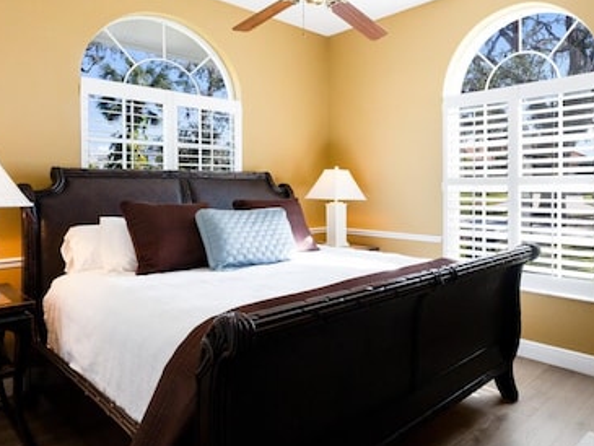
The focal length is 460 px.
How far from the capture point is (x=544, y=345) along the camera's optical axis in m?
3.25

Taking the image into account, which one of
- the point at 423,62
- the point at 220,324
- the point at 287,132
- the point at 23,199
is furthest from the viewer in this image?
the point at 287,132

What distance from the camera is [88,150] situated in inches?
140

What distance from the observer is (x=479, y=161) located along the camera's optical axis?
359 cm

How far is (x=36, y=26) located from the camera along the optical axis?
3.24 meters

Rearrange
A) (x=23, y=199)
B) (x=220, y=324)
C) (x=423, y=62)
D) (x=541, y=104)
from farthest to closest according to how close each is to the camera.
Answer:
1. (x=423, y=62)
2. (x=541, y=104)
3. (x=23, y=199)
4. (x=220, y=324)

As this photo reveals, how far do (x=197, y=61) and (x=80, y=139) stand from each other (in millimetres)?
1186

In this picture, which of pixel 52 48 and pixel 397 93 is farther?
pixel 397 93

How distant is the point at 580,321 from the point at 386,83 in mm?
2610

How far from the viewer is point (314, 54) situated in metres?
4.74

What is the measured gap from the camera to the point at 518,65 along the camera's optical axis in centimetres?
337

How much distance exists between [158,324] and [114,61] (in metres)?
2.48

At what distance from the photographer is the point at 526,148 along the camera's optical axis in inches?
129

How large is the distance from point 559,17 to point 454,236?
1.90 m

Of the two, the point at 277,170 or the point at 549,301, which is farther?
the point at 277,170

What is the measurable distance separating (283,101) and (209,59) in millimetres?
792

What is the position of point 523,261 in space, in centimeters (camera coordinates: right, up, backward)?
(132, -22, -255)

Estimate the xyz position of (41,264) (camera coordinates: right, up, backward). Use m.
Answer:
(-1.52, -0.24, -3.13)

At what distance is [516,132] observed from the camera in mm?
3306

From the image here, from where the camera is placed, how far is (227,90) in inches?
168

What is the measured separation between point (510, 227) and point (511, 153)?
57 cm

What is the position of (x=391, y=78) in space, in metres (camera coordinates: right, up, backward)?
(0.90, 1.36, -4.20)
